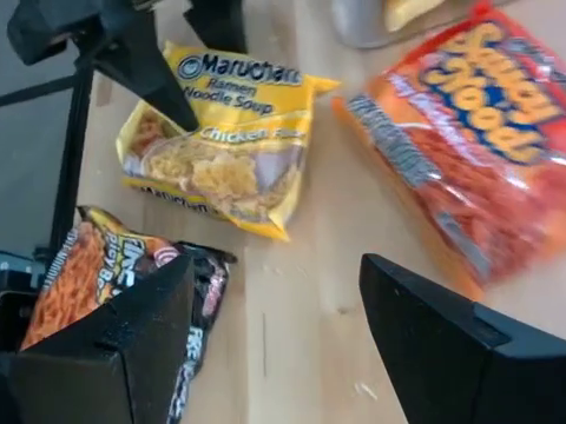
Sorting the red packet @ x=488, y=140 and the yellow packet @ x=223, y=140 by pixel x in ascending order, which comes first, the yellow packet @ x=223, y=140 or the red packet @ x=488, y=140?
The yellow packet
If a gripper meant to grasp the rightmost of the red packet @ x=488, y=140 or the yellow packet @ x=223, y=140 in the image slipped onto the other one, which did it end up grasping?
The yellow packet
